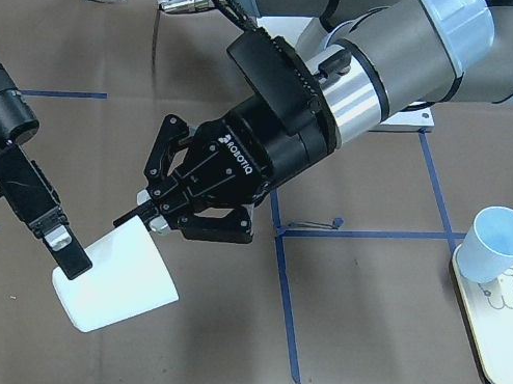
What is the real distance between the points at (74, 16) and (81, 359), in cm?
60.4
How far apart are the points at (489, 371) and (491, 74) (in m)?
0.388
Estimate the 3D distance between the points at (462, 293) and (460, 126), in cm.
30.2
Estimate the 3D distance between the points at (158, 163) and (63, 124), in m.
0.494
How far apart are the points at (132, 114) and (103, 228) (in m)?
0.213
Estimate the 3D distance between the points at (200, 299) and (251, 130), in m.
0.387
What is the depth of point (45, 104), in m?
1.078
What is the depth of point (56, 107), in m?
1.079
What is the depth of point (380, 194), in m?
1.029
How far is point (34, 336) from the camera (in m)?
0.889
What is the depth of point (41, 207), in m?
0.510
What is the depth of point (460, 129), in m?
1.093
